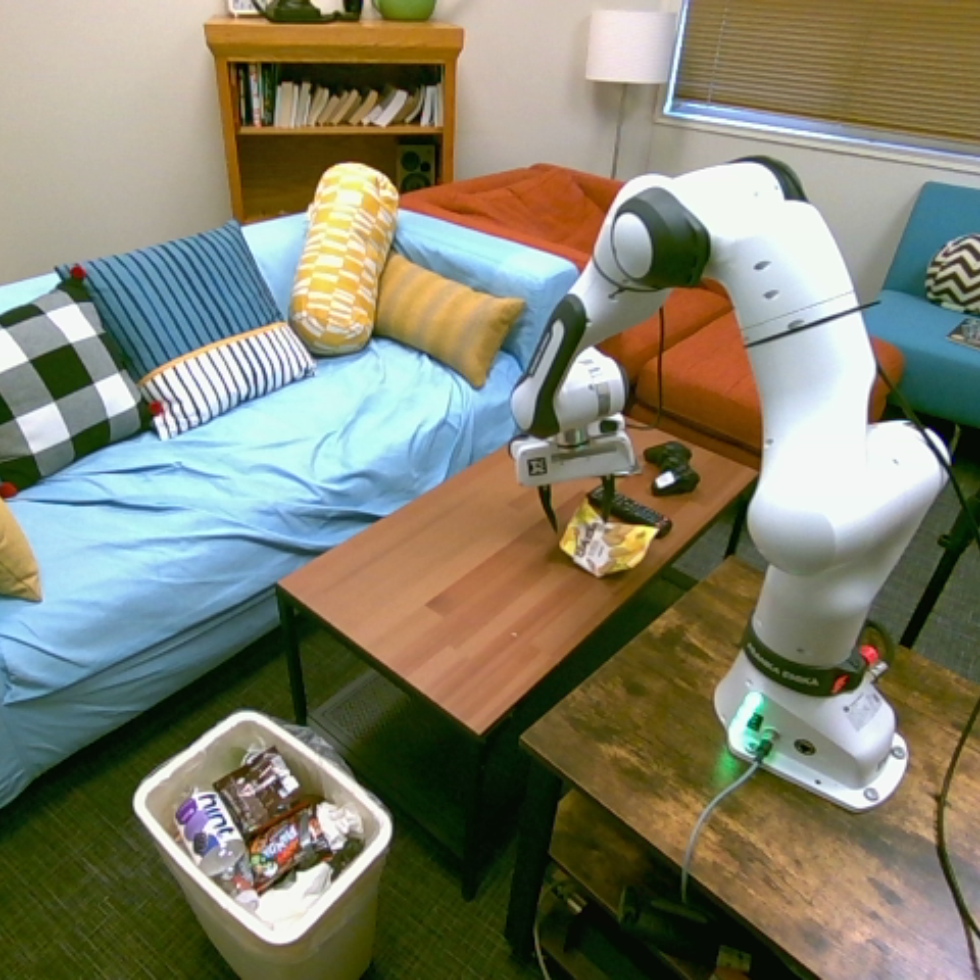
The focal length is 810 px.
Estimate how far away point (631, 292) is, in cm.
100.0
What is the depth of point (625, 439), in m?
1.333
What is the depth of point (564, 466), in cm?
135.9
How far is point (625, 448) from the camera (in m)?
1.342
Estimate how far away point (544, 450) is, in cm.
134.6
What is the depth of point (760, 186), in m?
0.828
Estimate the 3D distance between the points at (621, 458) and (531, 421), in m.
0.247
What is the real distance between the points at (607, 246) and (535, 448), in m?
0.427
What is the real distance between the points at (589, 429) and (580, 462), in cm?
6.9
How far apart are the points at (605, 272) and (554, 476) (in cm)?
43.7
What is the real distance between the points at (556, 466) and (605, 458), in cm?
8.2
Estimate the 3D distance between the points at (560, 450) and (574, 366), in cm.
26.3
